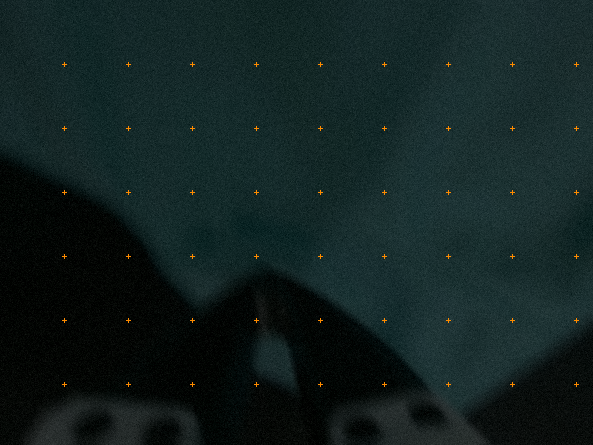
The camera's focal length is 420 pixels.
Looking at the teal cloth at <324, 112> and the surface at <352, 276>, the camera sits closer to the teal cloth at <324, 112>.
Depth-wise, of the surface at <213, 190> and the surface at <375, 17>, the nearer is the surface at <375, 17>.
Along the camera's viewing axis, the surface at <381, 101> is 12.9cm out.
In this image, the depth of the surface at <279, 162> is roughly 13.8cm.
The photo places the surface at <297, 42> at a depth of 12.3cm.
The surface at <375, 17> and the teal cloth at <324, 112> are 3.0cm apart.
